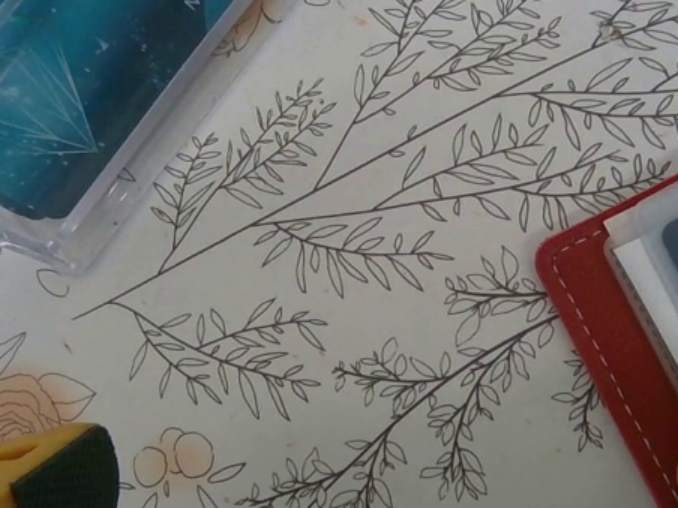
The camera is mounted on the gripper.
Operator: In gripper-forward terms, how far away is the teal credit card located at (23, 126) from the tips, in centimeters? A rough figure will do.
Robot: 5
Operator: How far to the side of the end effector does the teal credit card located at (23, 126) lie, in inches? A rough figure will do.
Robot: 3 left
